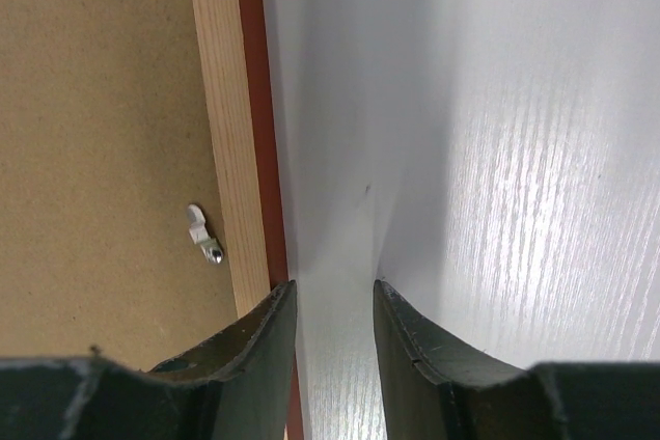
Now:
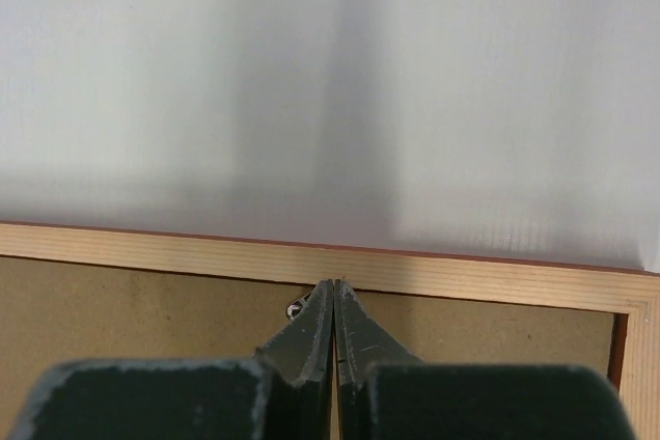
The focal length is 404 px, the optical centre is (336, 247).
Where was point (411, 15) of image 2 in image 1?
out of view
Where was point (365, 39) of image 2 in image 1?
out of view
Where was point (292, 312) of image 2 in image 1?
on the gripper
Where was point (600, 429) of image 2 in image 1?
on the gripper
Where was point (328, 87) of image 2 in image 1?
out of view
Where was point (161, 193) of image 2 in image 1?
out of view
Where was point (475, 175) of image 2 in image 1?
out of view
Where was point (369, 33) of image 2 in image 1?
out of view
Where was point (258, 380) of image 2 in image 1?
on the gripper
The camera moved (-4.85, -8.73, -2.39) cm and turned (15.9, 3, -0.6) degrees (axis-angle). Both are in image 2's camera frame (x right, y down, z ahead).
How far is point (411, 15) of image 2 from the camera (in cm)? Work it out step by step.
Same point in image 1: out of view, so can't triangulate
Depth by eye ≈ 17.3 cm
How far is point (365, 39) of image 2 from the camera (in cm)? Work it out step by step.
Same point in image 1: out of view, so can't triangulate
Depth by eye ≈ 17.7 cm
